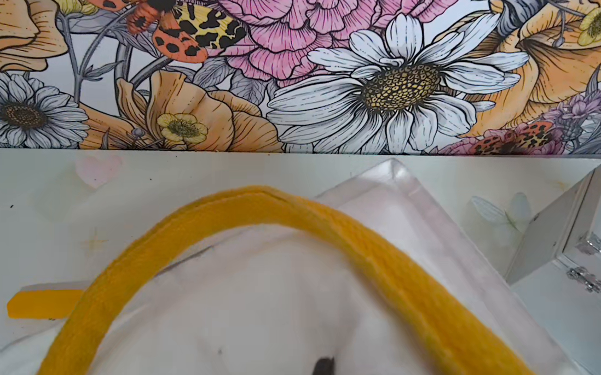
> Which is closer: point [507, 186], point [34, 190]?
Point [34, 190]
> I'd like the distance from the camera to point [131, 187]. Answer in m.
0.482 m
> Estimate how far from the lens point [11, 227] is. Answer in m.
0.441 m
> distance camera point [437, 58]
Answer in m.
0.432 m
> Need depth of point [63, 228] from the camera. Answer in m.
0.447 m
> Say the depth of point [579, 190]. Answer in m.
0.438 m
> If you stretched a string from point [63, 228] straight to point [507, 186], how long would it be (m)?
0.616 m
